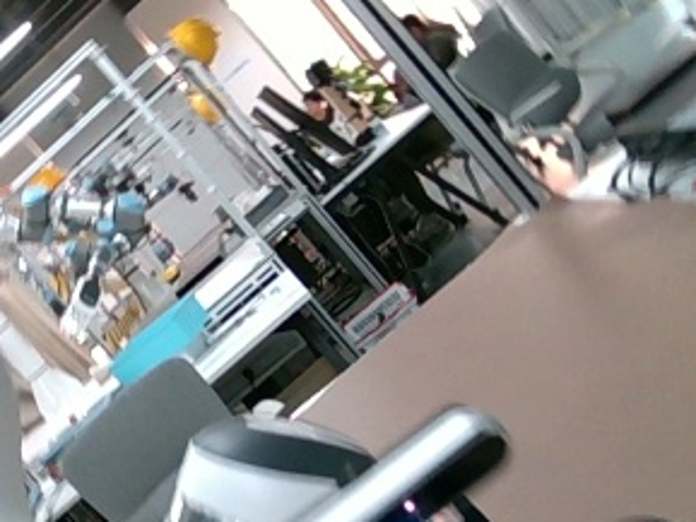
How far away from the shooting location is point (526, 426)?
904 millimetres

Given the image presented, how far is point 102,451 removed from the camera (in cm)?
235.1

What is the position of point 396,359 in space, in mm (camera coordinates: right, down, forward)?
(66, 144, 1365)

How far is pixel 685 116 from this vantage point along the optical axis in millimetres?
1230

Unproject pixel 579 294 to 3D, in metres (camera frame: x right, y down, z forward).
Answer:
(0.255, 0.041, 1.103)

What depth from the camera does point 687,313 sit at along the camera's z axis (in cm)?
88.8

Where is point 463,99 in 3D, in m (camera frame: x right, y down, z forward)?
(0.167, -0.239, 1.486)

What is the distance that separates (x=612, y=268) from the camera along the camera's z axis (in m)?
1.101

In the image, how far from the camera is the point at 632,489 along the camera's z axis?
70.6cm

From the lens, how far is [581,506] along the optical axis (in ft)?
2.394

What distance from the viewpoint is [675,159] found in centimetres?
123.3

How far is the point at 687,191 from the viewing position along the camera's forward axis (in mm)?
1154
